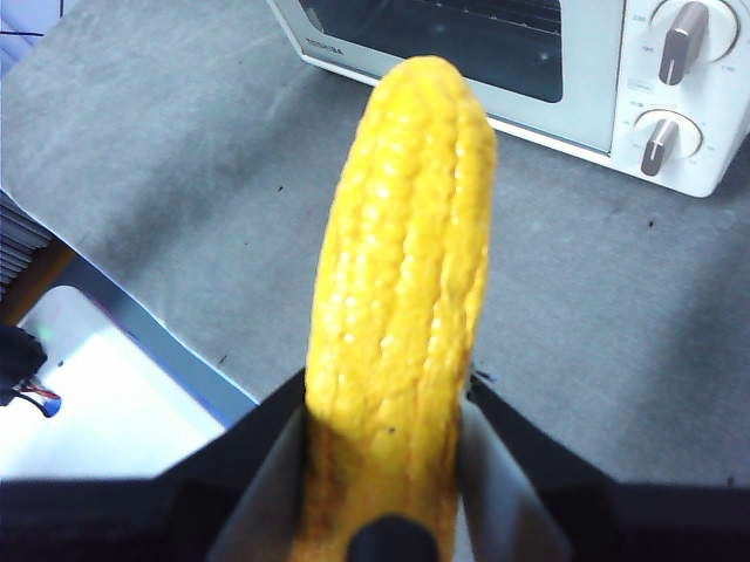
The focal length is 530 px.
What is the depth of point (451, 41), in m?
0.343
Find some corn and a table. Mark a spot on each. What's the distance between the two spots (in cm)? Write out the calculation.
Corn: at (406, 282), depth ≈ 10.3 cm
Table: at (176, 177), depth ≈ 52.2 cm
Difference in the image plane ≈ 23.2 cm
Depth difference = 52.2 - 10.3 = 41.9 cm
Straight-line distance = √(difference in the image plane² + depth difference²) = √(23.2² + 41.9²) = 47.9 cm
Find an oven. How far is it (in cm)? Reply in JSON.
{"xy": [586, 81], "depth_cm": 30.3}
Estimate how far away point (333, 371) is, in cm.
10.4
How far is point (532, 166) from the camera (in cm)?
41.0
